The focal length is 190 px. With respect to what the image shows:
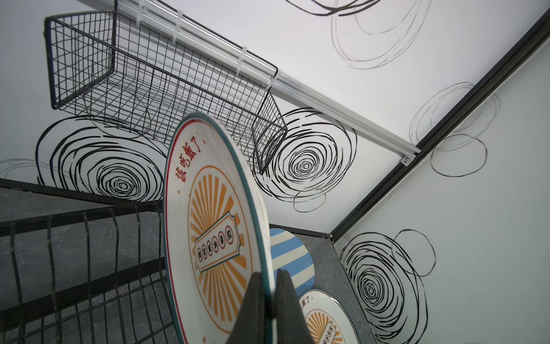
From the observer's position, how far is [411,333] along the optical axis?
0.522 meters

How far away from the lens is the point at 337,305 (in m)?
0.556

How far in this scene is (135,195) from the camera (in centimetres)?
53.5

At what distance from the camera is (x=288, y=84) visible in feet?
1.325

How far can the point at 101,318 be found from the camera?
1.078 feet

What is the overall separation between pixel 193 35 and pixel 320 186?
0.519 metres

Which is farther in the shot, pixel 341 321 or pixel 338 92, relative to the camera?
pixel 341 321

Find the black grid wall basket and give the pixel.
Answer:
(149, 74)

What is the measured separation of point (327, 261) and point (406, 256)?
23.8cm

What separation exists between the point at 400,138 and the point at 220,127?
0.612 metres

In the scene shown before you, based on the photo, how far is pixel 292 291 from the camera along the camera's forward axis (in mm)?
78

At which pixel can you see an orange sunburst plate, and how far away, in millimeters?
[214,238], 165 millimeters

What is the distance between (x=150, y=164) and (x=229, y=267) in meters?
0.460

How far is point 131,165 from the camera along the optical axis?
494 millimetres

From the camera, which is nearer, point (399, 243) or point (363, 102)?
point (363, 102)

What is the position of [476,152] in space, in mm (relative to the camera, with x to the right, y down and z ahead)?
(538, -47, 498)

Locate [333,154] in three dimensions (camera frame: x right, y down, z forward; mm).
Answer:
(196, -49, 585)

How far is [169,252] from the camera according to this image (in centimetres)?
21.1

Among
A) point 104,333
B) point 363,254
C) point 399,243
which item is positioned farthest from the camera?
point 363,254
